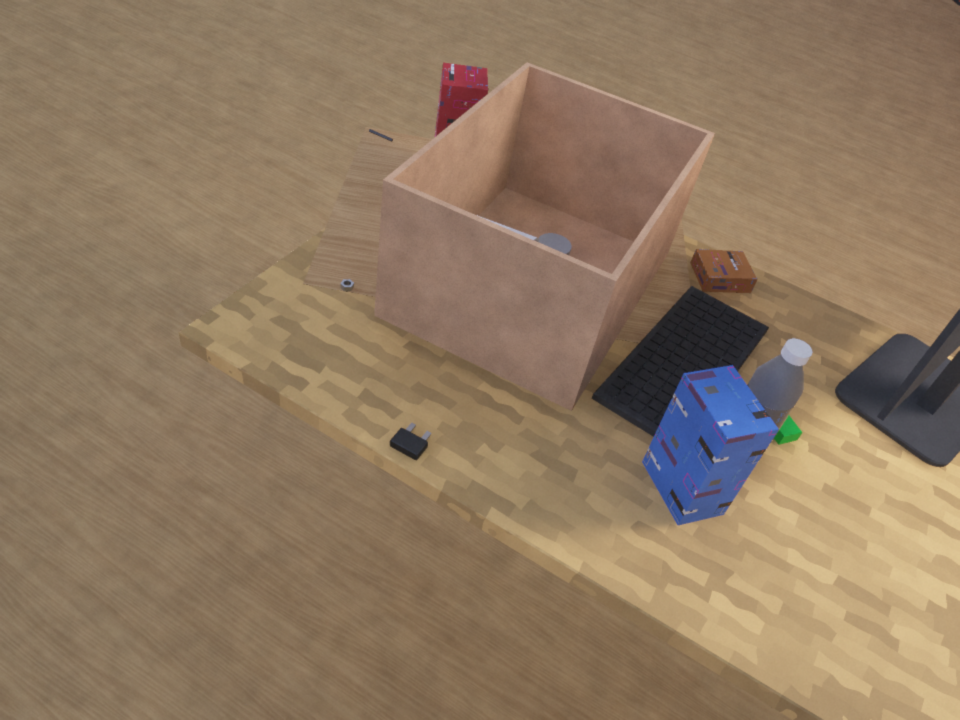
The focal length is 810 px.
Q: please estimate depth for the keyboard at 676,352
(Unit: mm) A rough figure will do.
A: ~1119 mm
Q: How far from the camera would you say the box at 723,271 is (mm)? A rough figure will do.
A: ~1244 mm
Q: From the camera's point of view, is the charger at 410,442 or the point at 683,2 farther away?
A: The point at 683,2
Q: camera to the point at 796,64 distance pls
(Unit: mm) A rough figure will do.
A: ~3561 mm
